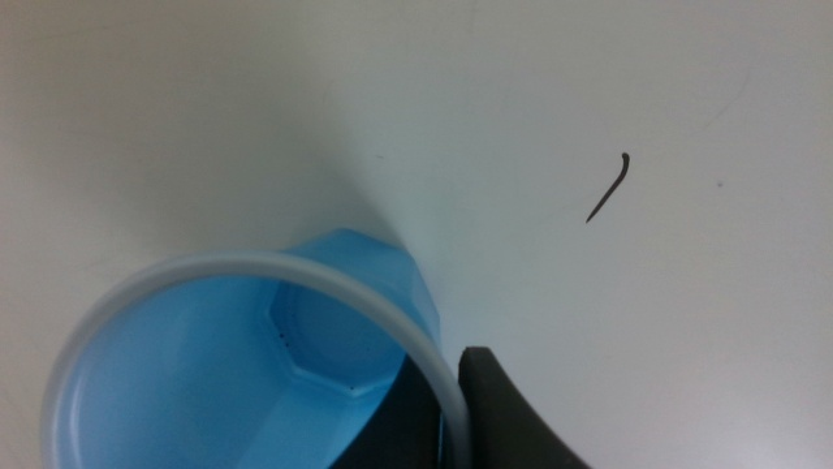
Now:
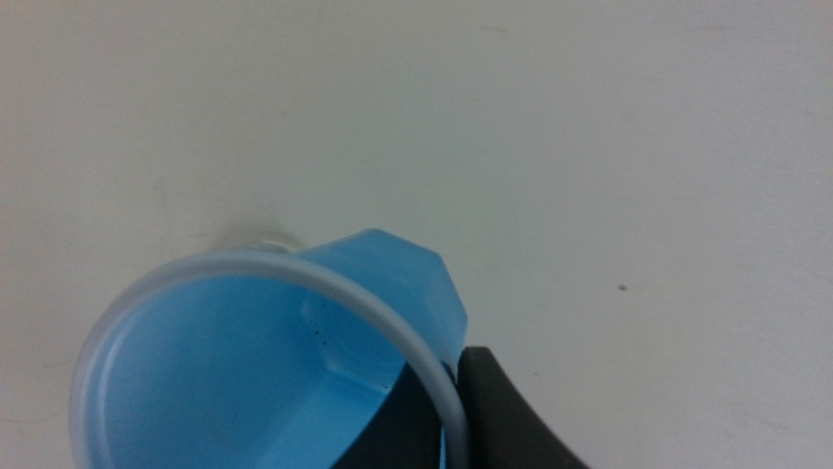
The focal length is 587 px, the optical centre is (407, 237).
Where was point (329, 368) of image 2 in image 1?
moved
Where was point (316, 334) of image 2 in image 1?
moved
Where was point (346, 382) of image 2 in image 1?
moved
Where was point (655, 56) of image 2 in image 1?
out of view
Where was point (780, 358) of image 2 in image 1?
[105, 180]
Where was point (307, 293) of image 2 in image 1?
moved
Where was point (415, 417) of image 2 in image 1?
on the gripper
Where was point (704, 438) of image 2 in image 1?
[59, 358]
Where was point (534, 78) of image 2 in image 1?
out of view
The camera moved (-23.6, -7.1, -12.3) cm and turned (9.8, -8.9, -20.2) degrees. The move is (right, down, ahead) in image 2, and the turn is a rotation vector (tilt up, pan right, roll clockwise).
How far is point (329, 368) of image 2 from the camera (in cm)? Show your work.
In image 1: it moved, so can't triangulate
Estimated depth ≈ 17.6 cm
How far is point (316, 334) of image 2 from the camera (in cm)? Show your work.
In image 1: it moved, so can't triangulate
Estimated depth ≈ 17.6 cm
